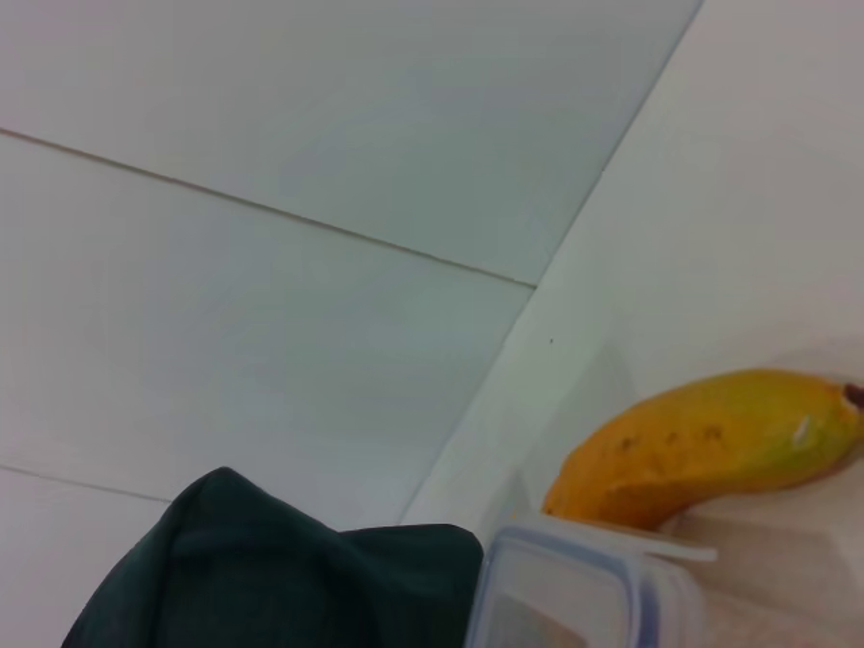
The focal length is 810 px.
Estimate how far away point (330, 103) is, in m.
0.474
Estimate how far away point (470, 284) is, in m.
0.573
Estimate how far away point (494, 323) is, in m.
0.600
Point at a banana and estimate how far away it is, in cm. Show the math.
Location: (702, 447)
Edge pixels: (679, 387), (713, 497)
Size in the image = √((713 - 679)² + (497 - 387)²) = 115 px
Real size ≈ 3.6 cm
Distance = focal length · real size / size in the image = 810 · 3.6 / 115 = 25.4 cm
